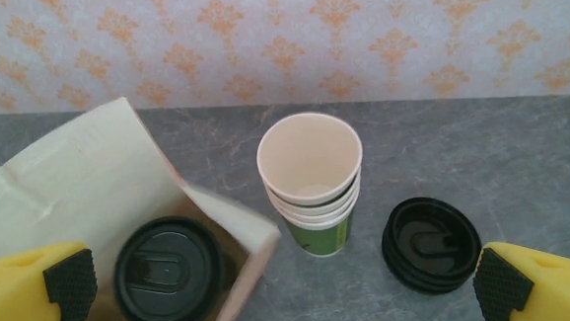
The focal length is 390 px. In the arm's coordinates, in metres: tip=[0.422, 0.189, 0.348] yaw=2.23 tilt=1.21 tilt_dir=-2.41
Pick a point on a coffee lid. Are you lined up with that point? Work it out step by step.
Coffee lid: pixel (168, 272)
Going straight down, the gripper lands: below the image
Offset right in the image ≈ -0.128 m
Offset up in the image ≈ 0.079 m
Image right, in the arm's axes = (cos(yaw), sin(yaw)) = (cos(2.23), sin(2.23)) = (-0.612, 0.790)
Image up, in the arm's axes = (-sin(yaw), cos(yaw)) = (-0.790, -0.612)
Move = offset right · image right + offset up · image up = -0.128 · (-0.612, 0.790) + 0.079 · (-0.790, -0.612) = (0.016, -0.149) m
Target = tip + move = (0.422, 0.189) + (0.016, -0.149) = (0.438, 0.040) m
Distance to move = √(0.016² + (-0.149)²) = 0.150 m
Lined up (within 0.02 m)? 0.150 ≥ 0.02, so no
